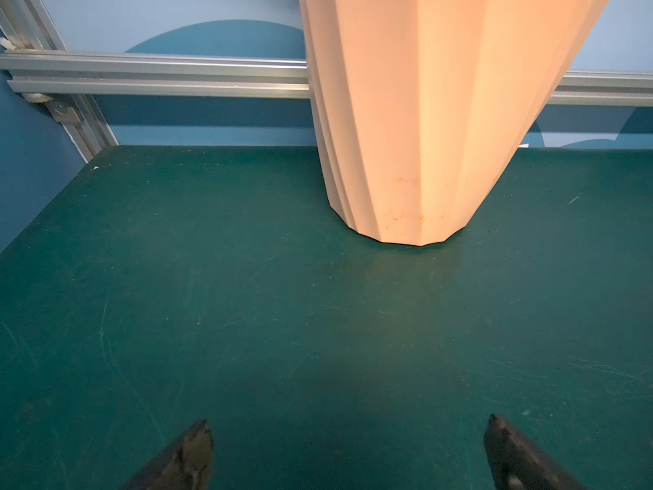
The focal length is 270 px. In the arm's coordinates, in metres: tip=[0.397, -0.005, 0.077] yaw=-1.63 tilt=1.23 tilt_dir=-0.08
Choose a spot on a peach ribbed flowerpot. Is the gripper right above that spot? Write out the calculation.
Peach ribbed flowerpot: at (418, 127)
Spot straight below the gripper: (343, 451)
Offset right in the image ≈ 0.038 m
Offset up in the image ≈ 0.129 m
Image right, in the arm's axes = (cos(yaw), sin(yaw)) = (cos(-1.63), sin(-1.63)) = (-0.059, -0.998)
Image up, in the arm's axes = (-sin(yaw), cos(yaw)) = (0.998, -0.059)
Move = offset right × image right + offset up × image up = 0.038 × (-0.059, -0.998) + 0.129 × (0.998, -0.059) = (0.127, -0.046) m
Goal = tip + move = (0.397, -0.005) + (0.127, -0.046) = (0.524, -0.051) m
Length of the move = √(0.127² + (-0.046)²) = 0.135 m
Lined up (within 0.02 m)? 0.135 ≥ 0.02, so no
